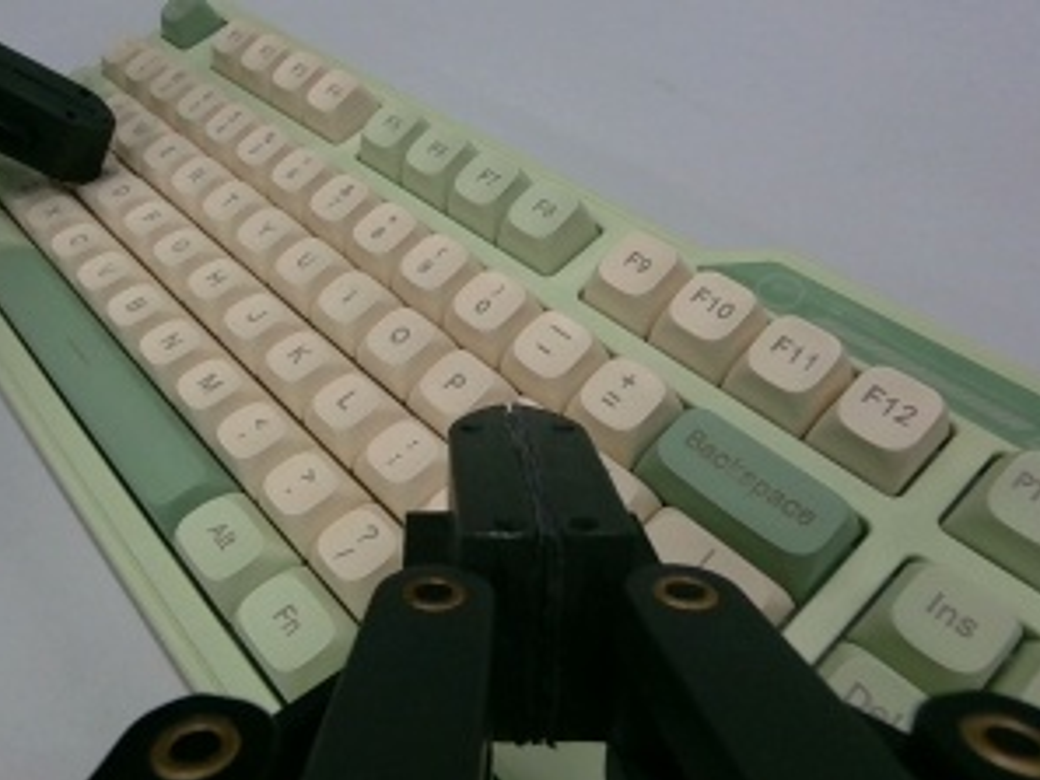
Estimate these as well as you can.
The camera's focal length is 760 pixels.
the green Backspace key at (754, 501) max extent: 35 millimetres
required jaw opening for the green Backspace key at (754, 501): 17 millimetres
